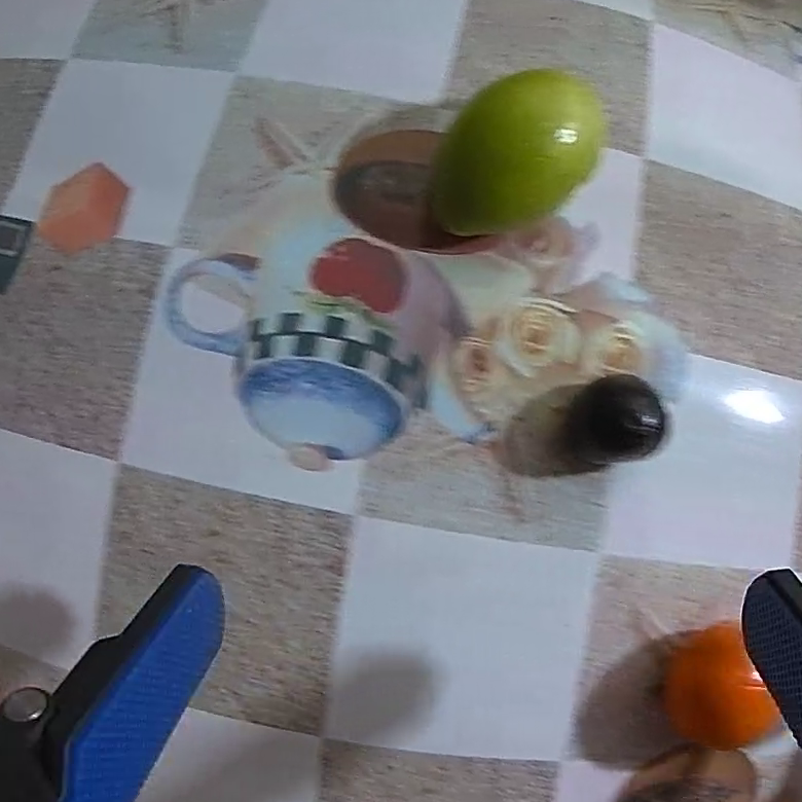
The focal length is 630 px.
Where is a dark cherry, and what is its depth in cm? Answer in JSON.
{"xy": [614, 421], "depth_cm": 15.4}
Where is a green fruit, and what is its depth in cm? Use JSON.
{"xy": [522, 146], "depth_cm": 14.9}
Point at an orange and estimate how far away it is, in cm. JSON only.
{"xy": [717, 703], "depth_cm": 13.8}
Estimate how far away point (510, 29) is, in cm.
19.2
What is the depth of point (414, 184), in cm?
17.8
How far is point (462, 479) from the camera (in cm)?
16.6
